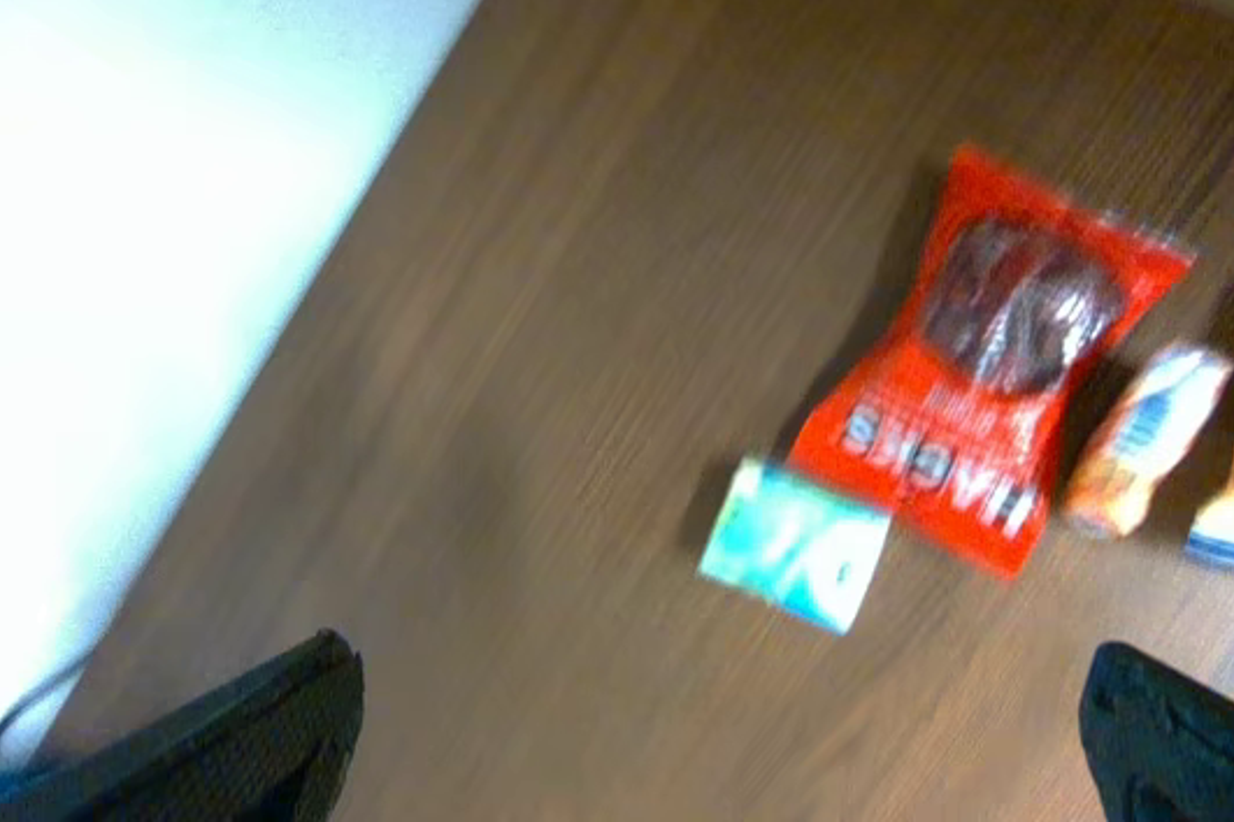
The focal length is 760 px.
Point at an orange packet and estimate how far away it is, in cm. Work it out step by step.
Location: (928, 437)
Opposite edges: (902, 515), (1071, 208)
Span in the image = sqrt((1071 - 902)^2 + (515 - 208)^2) = 350 px
Physical span: about 15.5 cm
Distance = focal length * physical span / span in the image = 760 * 15.5 / 350 = 33.7 cm
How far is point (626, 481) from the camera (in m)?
0.399
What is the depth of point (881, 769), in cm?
34.8
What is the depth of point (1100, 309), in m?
0.321
